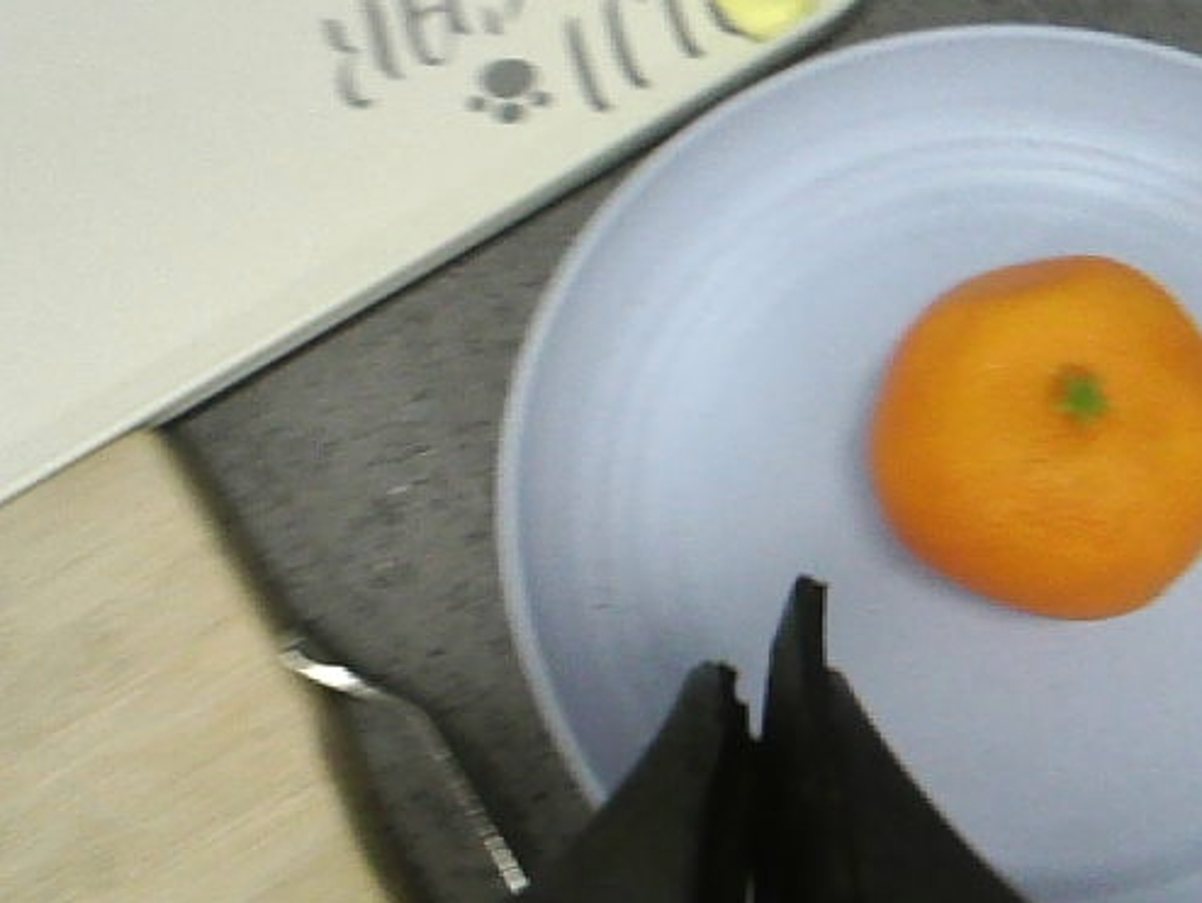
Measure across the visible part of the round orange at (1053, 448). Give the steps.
Real size ≈ 6.9 cm
Endpoints: (981, 593), (1141, 273)
Apparent size = √((1141 - 981)² + (593 - 273)²) = 358 px
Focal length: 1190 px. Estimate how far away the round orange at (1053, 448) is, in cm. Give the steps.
Distance from the camera = focal length · real size / apparent size = 1190 · 6.9 / 358 = 22.9 cm
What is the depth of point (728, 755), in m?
0.11
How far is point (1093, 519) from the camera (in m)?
0.21
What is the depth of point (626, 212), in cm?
26.8
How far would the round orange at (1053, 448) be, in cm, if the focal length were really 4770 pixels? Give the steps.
Distance from the camera = focal length · real size / apparent size = 4770 · 6.9 / 358 = 91.9 cm
